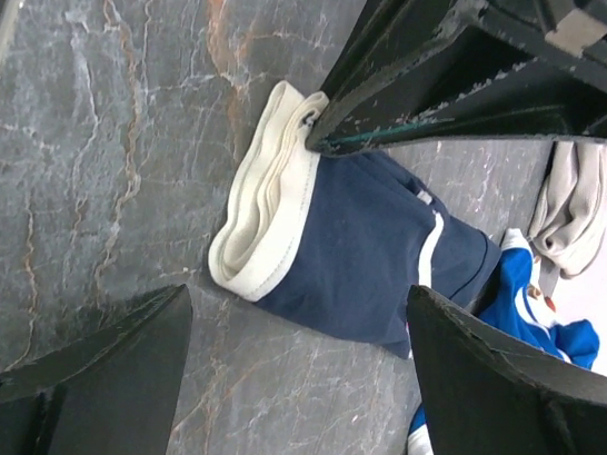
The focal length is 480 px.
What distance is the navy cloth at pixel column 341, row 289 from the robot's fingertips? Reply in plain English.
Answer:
The distance from the fingertips to the navy cloth at pixel column 341, row 289 is 1.7 in.
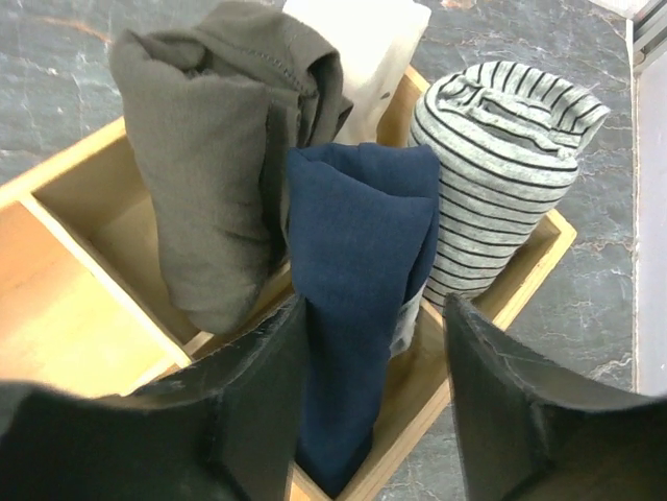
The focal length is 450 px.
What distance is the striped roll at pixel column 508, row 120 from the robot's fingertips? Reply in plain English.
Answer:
The distance from the fingertips to the striped roll at pixel column 508, row 120 is 3.3 in.
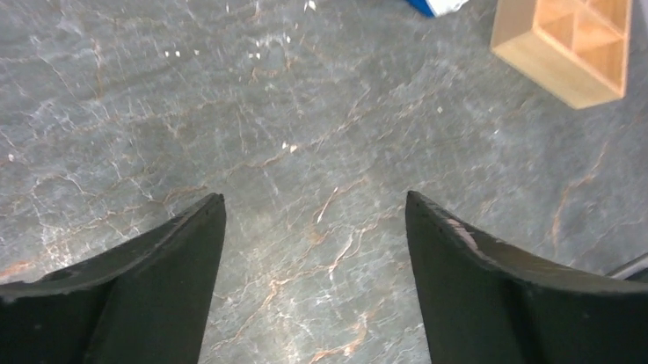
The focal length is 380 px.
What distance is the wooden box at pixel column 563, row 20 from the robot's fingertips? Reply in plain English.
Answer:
The distance from the fingertips to the wooden box at pixel column 563, row 20 is 17.4 in.
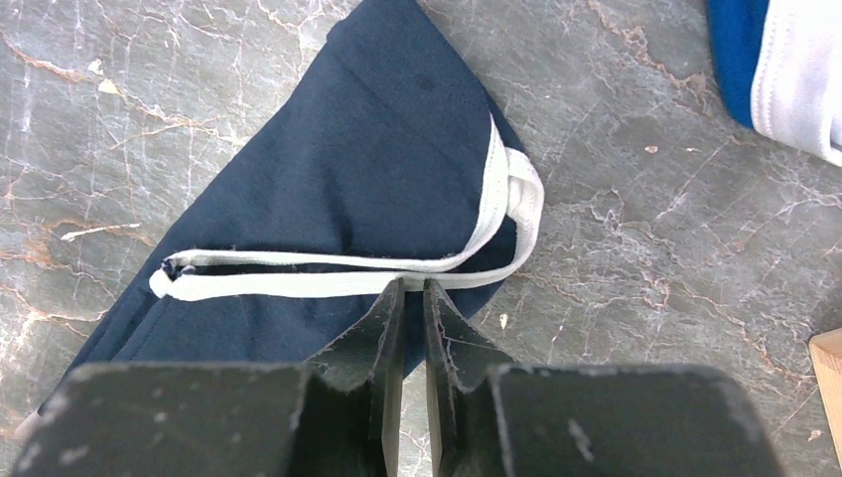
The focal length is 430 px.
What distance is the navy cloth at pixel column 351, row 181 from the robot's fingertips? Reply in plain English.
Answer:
The distance from the fingertips to the navy cloth at pixel column 351, row 181 is 1.7 in.
